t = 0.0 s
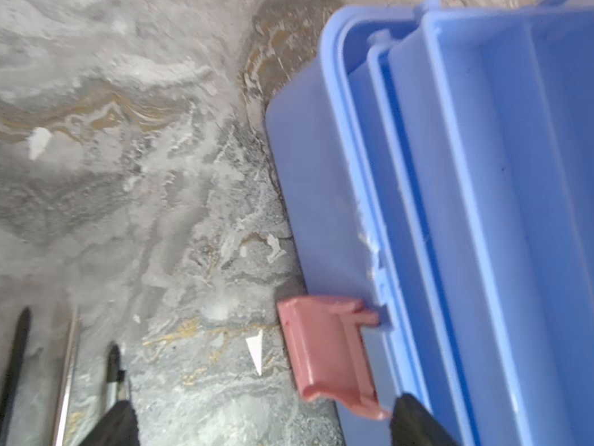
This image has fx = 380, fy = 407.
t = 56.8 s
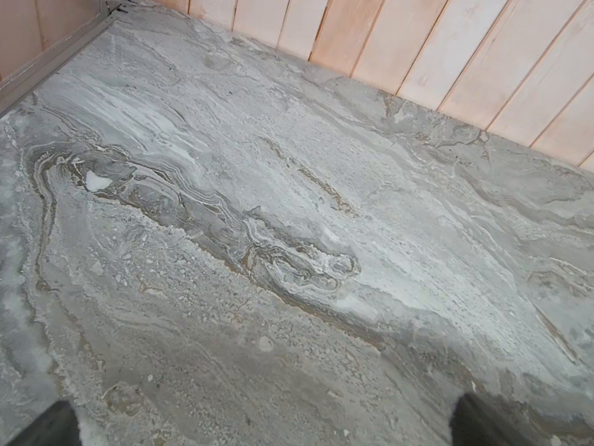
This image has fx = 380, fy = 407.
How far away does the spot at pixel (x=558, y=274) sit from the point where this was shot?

Depth: 0.412 m.

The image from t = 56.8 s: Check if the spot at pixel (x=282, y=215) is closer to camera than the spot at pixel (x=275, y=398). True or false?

false

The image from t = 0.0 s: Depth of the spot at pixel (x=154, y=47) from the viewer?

0.177 m.

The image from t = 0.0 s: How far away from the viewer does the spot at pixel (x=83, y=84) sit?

Its depth is about 0.157 m.

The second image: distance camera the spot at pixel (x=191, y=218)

The depth is 0.308 m.

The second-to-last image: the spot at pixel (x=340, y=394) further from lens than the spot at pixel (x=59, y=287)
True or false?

true

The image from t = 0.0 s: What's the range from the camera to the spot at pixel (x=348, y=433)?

The depth is 0.214 m.

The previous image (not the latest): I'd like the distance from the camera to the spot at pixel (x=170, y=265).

I'd say 0.173 m.

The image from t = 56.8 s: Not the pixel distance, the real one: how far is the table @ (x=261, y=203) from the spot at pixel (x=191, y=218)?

It comes to 0.066 m.

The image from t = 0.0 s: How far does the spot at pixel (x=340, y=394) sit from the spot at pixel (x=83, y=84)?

Looks like 0.173 m.

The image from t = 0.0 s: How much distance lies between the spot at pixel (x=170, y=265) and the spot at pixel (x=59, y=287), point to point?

It comes to 0.045 m.

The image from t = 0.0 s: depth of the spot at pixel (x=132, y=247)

I'd say 0.164 m.

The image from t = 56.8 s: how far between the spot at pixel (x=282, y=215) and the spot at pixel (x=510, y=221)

They're about 0.265 m apart.

